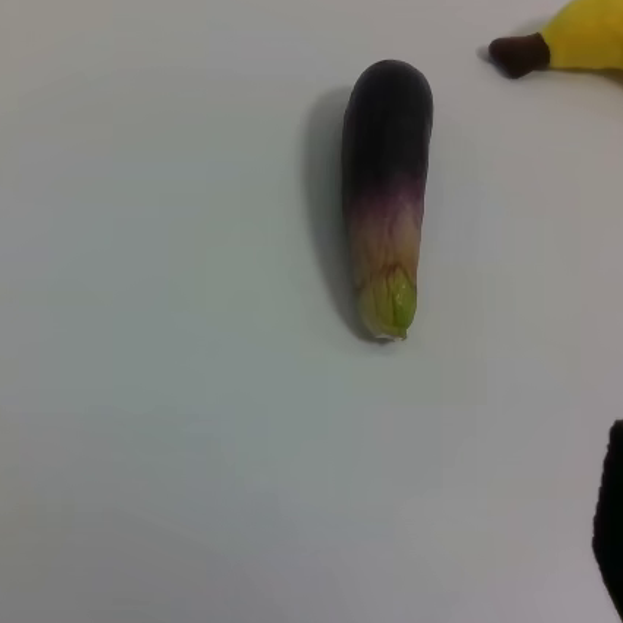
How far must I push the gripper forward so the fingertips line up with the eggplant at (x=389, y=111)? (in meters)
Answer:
approx. 0.334 m
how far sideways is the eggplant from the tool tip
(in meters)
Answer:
0.088 m to the right
